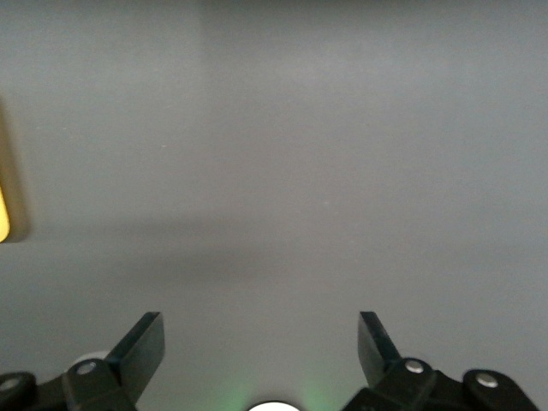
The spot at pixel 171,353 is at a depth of 651 mm.
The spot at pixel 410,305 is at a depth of 627 mm.
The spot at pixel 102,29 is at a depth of 505 mm.
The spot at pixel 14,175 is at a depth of 561 mm.
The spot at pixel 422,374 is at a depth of 100 mm.
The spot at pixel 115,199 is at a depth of 572 mm.
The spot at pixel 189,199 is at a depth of 572 mm.
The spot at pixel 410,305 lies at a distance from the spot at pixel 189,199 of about 455 mm.
